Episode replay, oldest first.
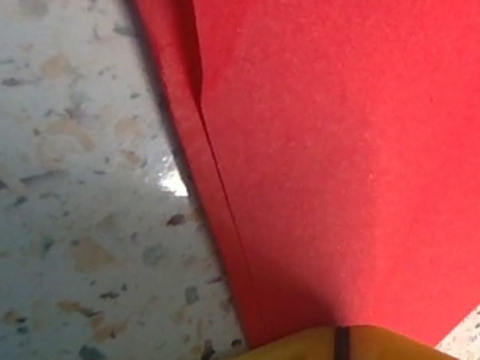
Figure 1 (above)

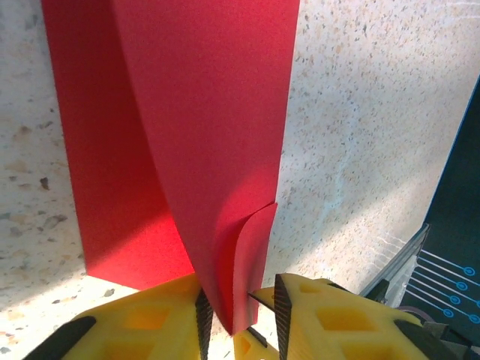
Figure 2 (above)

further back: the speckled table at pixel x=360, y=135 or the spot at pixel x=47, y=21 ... speckled table at pixel x=360, y=135
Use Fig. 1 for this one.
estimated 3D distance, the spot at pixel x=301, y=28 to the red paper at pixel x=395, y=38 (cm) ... 1.7
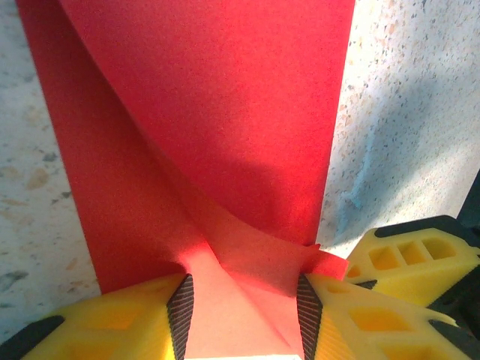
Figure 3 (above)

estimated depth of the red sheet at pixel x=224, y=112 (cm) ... 7.8
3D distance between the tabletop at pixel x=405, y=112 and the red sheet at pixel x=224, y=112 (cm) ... 12.9
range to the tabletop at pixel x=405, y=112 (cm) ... 16.2
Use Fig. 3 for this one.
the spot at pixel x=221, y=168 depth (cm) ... 8.4
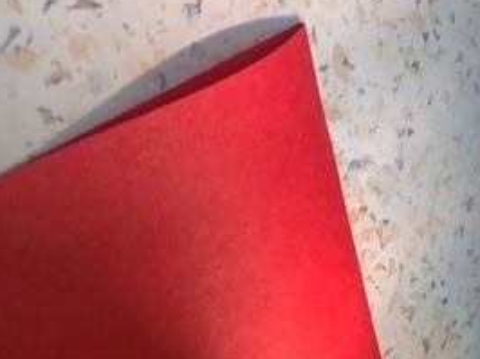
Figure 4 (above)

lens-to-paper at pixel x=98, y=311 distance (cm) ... 7.2
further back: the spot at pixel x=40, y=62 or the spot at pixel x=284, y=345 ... spot at pixel x=284, y=345
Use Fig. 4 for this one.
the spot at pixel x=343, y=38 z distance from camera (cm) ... 10.1
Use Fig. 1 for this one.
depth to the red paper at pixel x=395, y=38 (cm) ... 8.5
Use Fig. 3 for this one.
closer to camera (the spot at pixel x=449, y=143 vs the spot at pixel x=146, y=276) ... spot at pixel x=146, y=276
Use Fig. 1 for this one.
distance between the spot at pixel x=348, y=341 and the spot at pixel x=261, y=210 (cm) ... 2.1
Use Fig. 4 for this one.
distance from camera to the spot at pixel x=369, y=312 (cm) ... 11.3
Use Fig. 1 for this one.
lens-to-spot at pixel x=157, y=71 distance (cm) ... 6.9
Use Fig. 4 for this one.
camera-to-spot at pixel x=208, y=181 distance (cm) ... 8.2
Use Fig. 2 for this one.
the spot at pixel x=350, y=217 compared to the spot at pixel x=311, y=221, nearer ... spot at pixel x=311, y=221
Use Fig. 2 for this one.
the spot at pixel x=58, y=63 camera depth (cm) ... 7.0
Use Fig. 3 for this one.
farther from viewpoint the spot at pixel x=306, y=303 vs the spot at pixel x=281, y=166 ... spot at pixel x=281, y=166
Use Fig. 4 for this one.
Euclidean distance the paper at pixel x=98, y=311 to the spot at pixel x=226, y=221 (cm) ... 2.0
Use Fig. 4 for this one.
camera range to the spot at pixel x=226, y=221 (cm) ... 8.4
